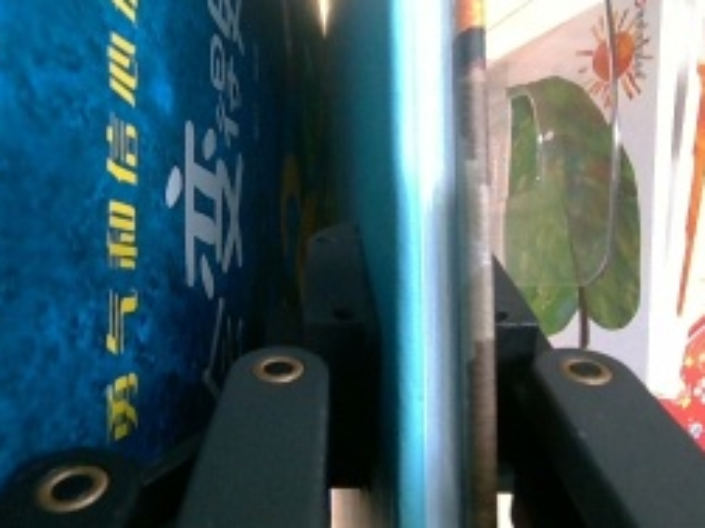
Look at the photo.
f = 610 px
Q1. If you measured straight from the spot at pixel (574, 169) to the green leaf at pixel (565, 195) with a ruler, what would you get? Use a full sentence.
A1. distance from the spot at pixel (574, 169) to the green leaf at pixel (565, 195) is roughly 1.3cm

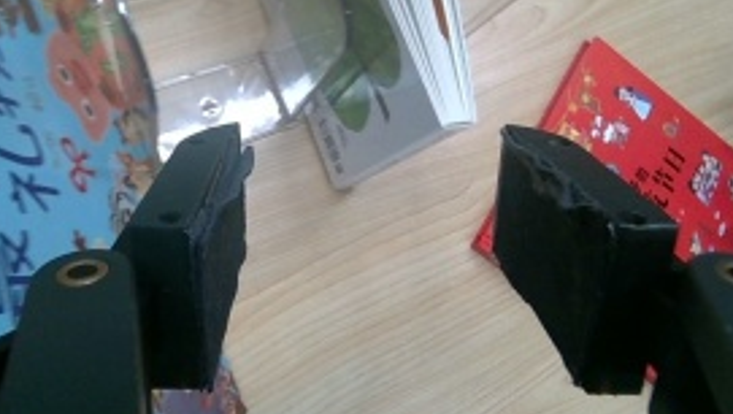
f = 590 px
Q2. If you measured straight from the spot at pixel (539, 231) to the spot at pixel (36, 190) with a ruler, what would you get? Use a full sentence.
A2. distance from the spot at pixel (539, 231) to the spot at pixel (36, 190) is roughly 16.1cm

